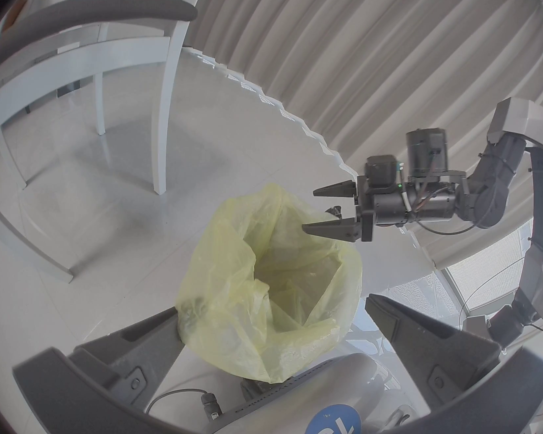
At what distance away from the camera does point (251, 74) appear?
1135 millimetres

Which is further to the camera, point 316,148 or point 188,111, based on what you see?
point 316,148

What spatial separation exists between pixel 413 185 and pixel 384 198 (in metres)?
0.051

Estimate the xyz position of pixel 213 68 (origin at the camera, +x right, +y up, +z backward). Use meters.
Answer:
(-0.520, 1.273, -1.149)

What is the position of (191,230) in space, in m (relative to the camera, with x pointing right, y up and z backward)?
(-0.218, -0.036, -0.447)

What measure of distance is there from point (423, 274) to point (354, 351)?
103.2 centimetres

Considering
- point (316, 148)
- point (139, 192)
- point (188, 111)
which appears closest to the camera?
point (139, 192)

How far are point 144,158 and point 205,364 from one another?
0.610m

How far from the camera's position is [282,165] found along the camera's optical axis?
79.8 centimetres

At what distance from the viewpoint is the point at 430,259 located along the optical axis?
1190 millimetres

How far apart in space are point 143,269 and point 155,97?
1.196ft

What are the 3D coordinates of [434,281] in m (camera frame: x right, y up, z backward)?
(1.429, -0.583, -1.067)

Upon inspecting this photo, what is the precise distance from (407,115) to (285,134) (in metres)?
0.818

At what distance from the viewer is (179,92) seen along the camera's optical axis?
0.750m

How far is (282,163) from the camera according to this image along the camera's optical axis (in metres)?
0.813

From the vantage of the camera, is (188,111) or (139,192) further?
(188,111)

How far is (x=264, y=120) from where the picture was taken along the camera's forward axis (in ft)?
3.230

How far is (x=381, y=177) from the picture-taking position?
196 mm

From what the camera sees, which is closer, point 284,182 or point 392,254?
point 284,182

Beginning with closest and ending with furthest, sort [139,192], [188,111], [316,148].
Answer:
[139,192] → [188,111] → [316,148]

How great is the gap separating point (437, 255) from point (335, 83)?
1664mm

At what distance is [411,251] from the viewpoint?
1087 millimetres

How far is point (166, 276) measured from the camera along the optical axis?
358mm
